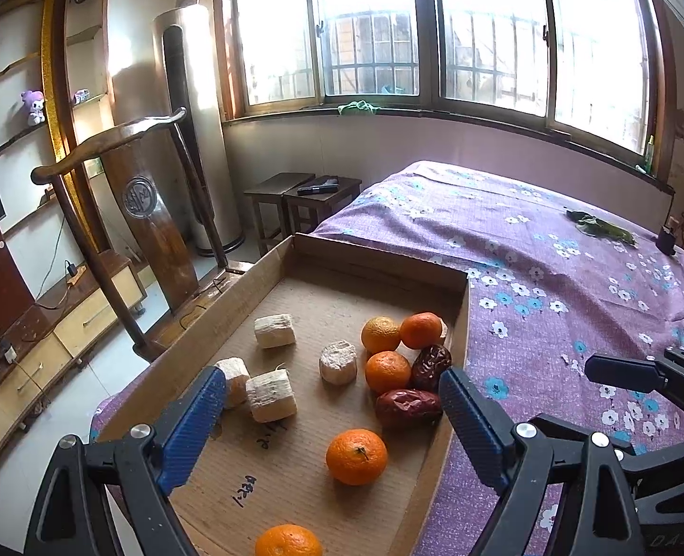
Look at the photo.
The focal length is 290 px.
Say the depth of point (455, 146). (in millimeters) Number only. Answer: 1209
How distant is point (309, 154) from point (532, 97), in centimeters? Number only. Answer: 130.5
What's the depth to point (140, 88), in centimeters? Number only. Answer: 123.5
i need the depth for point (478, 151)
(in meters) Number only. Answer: 1.169
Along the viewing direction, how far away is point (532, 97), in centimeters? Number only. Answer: 102.2
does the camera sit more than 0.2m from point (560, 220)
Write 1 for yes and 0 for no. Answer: 1
